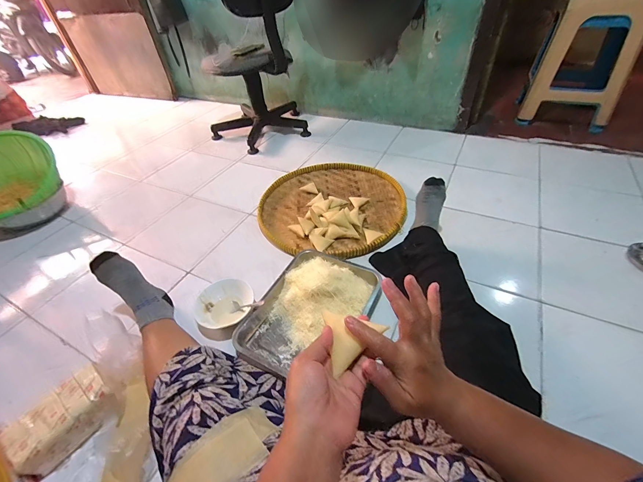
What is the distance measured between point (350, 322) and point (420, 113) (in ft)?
4.743

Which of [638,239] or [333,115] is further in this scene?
[333,115]

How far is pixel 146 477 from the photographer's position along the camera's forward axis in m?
0.523

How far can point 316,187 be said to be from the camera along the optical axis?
1155 millimetres

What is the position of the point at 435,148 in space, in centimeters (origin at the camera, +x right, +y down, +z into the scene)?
(51.6, -42.1, 133.9)

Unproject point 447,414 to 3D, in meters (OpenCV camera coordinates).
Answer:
(0.134, 0.185, 0.312)

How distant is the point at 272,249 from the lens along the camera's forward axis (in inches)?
36.32

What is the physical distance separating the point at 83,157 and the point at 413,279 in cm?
222.3

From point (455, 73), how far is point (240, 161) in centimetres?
104.3

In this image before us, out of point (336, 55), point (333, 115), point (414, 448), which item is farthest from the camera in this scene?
point (333, 115)

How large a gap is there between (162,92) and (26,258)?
1.510m

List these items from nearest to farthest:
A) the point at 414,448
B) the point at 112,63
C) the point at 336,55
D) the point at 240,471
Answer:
the point at 414,448 → the point at 240,471 → the point at 336,55 → the point at 112,63

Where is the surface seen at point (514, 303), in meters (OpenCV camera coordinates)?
(0.479, 0.155, 0.732)

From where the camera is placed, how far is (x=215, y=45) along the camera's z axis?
5.703ft

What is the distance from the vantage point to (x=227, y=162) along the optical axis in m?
1.378

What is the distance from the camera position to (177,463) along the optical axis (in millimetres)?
426

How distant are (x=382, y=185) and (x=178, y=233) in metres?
0.761

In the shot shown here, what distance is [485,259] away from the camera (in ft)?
2.898

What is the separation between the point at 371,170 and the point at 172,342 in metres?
0.921

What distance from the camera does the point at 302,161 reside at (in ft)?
4.525

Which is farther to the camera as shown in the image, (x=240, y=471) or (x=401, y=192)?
(x=401, y=192)

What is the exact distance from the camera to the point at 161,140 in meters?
1.801

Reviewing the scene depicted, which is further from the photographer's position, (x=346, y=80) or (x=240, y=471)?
(x=346, y=80)
